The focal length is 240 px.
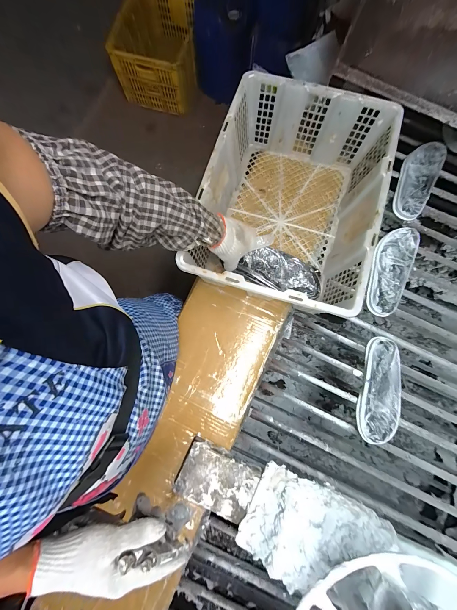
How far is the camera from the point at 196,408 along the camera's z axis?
56.2 cm

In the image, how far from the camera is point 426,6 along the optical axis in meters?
0.41

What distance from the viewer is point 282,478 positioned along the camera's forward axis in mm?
510

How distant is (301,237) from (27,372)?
61.3 cm

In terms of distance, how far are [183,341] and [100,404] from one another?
1.151 feet

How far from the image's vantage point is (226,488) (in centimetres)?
51.0

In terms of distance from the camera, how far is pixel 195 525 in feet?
1.71

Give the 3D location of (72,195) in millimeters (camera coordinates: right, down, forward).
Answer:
(-153, -107, 239)

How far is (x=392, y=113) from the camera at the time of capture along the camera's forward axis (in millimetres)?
525

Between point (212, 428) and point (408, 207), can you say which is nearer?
point (212, 428)

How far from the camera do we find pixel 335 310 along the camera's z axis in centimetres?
43.7

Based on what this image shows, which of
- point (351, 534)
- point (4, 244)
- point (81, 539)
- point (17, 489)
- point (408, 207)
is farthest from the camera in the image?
point (408, 207)

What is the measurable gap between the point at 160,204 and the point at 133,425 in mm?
314

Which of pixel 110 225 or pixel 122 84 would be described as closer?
pixel 110 225

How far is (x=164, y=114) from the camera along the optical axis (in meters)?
1.67

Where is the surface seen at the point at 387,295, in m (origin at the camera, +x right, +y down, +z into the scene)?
(0.420, -0.025, 0.645)

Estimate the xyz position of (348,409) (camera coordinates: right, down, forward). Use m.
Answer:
(0.544, 0.471, 1.103)

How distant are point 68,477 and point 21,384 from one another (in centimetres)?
13.8

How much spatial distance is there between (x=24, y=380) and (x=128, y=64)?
1.97 meters

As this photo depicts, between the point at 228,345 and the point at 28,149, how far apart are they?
47.4 cm

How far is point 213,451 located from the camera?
52.5 cm

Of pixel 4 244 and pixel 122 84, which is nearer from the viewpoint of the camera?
pixel 4 244

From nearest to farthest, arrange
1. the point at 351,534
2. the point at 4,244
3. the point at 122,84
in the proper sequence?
1. the point at 4,244
2. the point at 351,534
3. the point at 122,84
